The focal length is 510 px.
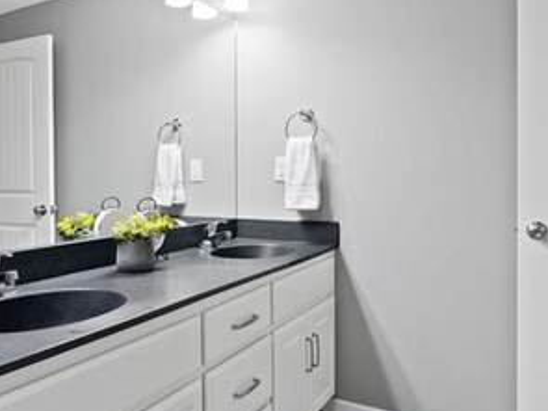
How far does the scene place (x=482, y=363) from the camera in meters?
2.18

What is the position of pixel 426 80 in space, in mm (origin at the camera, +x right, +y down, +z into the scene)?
(619, -522, 2170)

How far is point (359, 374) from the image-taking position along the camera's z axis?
7.86 feet

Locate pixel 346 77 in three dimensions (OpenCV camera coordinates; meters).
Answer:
(0.31, -0.58, 2.30)

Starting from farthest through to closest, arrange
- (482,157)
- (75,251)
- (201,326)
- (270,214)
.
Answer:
(270,214)
(482,157)
(75,251)
(201,326)

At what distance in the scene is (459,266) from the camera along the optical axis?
7.17ft

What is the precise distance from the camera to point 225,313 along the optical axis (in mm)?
1511

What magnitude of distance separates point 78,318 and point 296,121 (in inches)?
54.9

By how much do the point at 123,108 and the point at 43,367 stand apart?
126 cm

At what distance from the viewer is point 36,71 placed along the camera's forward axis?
160 centimetres

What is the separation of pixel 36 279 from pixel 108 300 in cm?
31

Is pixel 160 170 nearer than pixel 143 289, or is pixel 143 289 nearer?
pixel 143 289

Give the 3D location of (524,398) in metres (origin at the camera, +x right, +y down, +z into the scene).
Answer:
(0.90, 0.70, 2.01)

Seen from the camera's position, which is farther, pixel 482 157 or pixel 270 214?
pixel 270 214

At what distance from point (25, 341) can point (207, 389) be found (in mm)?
598

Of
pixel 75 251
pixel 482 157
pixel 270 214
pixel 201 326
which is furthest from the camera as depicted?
pixel 270 214

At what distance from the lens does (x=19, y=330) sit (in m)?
1.35

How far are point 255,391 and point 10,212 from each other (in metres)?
0.96

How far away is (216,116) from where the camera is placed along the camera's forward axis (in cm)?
242

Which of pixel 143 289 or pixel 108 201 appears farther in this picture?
pixel 108 201

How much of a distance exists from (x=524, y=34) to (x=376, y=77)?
1.87 feet

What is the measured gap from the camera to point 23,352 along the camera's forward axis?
901mm

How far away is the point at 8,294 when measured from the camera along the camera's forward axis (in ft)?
4.34
